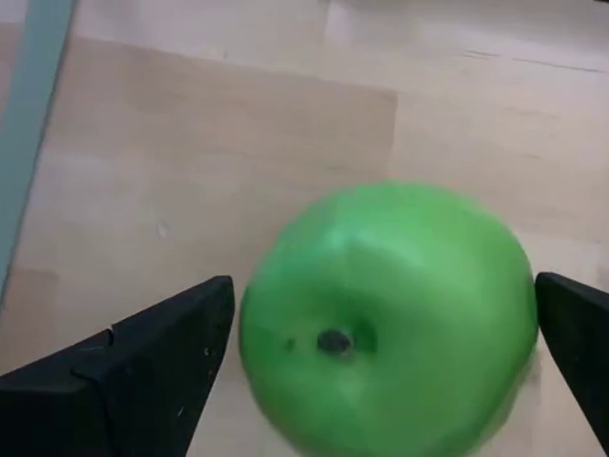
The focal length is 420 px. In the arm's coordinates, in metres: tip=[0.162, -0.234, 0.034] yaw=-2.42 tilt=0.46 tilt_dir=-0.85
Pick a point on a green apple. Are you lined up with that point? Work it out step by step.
Green apple: at (390, 323)
Going straight down, the gripper lands at: (395, 295)
Error right in the picture ≈ -0.003 m
Error up in the picture ≈ -0.004 m
Picture right, in the arm's axes = (cos(yaw), sin(yaw)) = (cos(-2.42), sin(-2.42)) = (-0.751, -0.661)
Picture up, in the arm's axes = (-sin(yaw), cos(yaw)) = (0.661, -0.751)
Move = error right × picture right + error up × picture up = -0.003 × (-0.751, -0.661) + (-0.004) × (0.661, -0.751) = (0.000, 0.005) m
New position = tip + move = (0.162, -0.234) + (0.000, 0.005) = (0.162, -0.229) m
Distance to move = √(0.000² + 0.005²) = 0.005 m
Lined up (within 0.02 m)? 0.005 < 0.02, so yes
